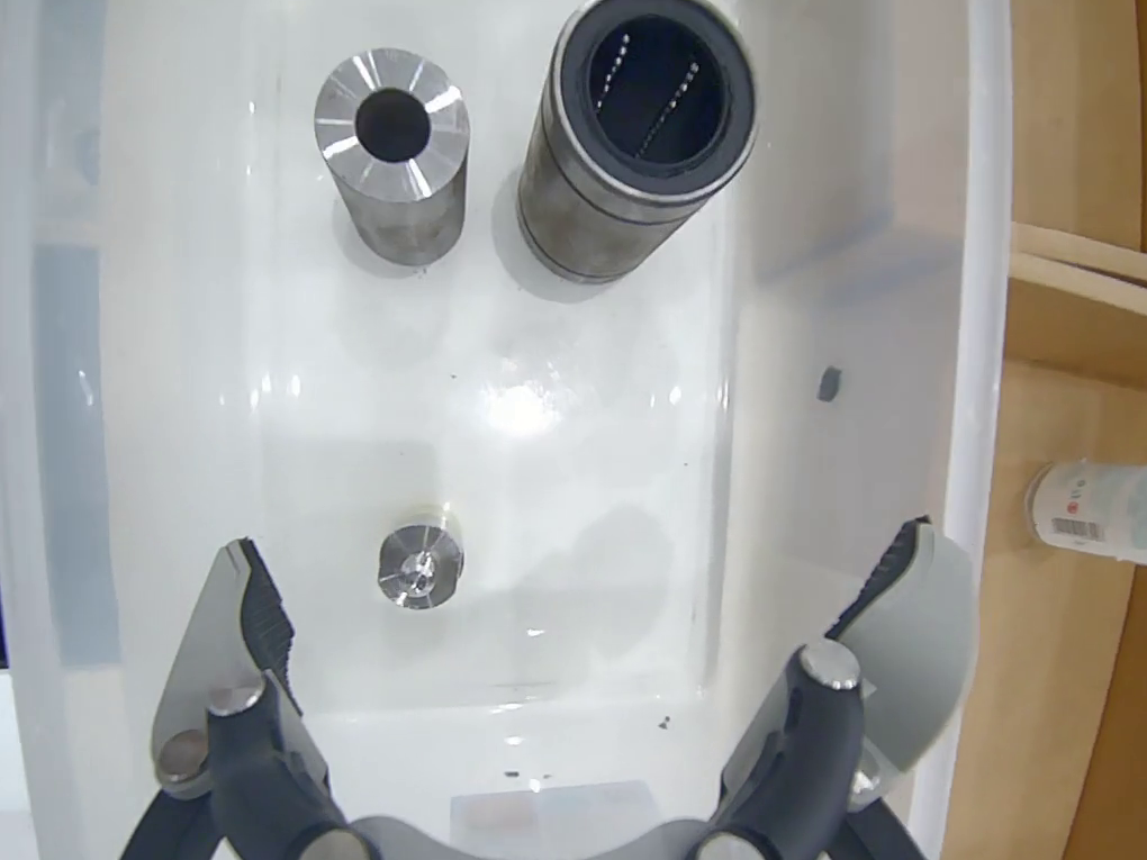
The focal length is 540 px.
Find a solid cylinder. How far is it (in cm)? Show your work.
Position in the image: (393, 129)
Edges: (336, 184), (468, 125)
Size in pixels = √((468 − 336)² + (184 − 125)²) = 145 px
Real size ≈ 3.6 cm
Depth = focal length × real size ÷ size in pixels = 540 × 3.6 ÷ 145 = 13.4 cm
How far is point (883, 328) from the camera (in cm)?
13.3
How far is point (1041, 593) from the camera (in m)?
0.239
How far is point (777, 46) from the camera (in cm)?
17.3
